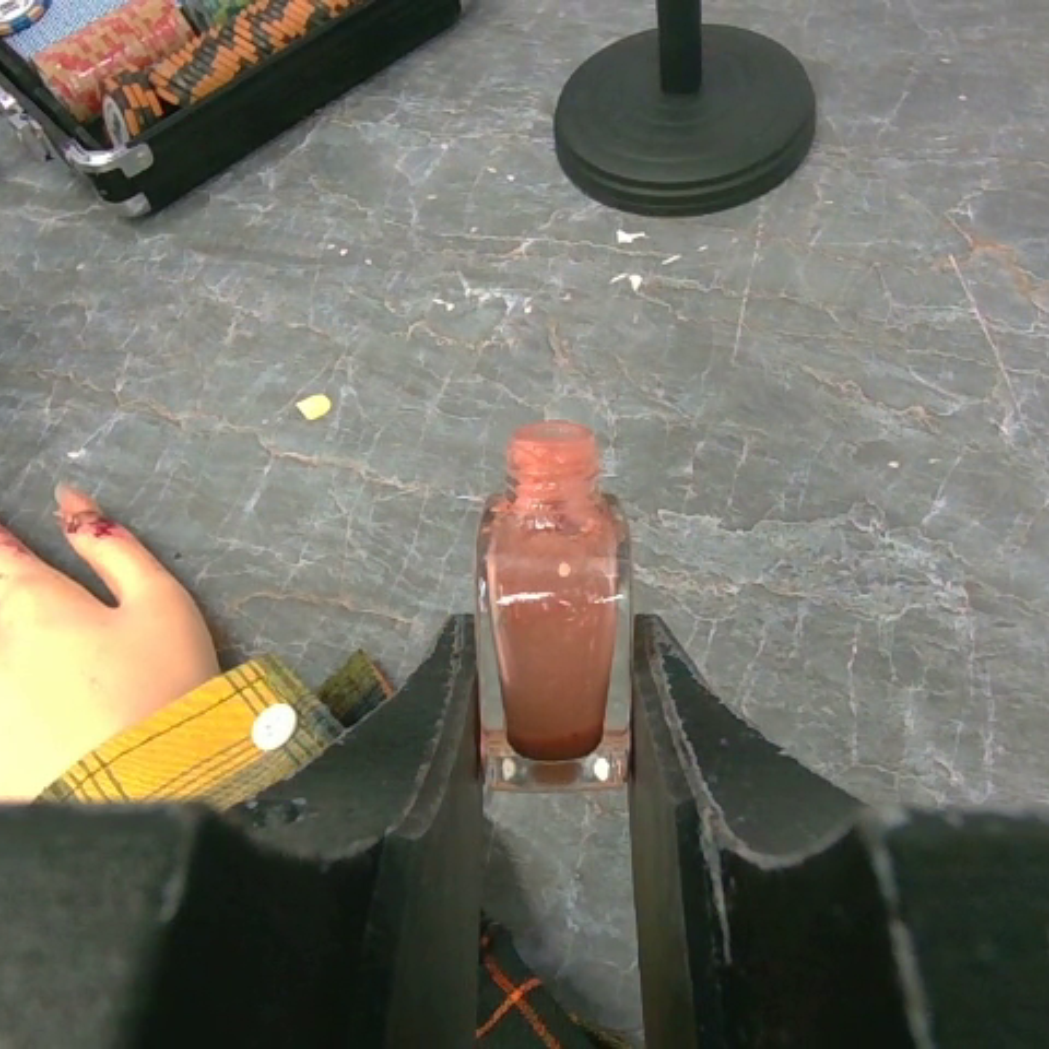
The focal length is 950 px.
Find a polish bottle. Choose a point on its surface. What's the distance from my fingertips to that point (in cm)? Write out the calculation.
Where the fingertips would meet: at (562, 634), depth ≈ 15.0 cm
Polish bottle: at (554, 617), depth ≈ 11.9 cm
Forward = object depth - fingertip depth = 11.9 - 15.0 = -3.1 cm
Right of the fingertips ≈ -0.1 cm
Down from the fingertips ≈ -0.5 cm
Distance = √(forward² + right² + down²) = √((-3.1)² + (-0.1)² + (-0.5)²) = 3.1 cm
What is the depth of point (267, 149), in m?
0.437
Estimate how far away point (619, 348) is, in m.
0.346
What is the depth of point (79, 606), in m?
0.283
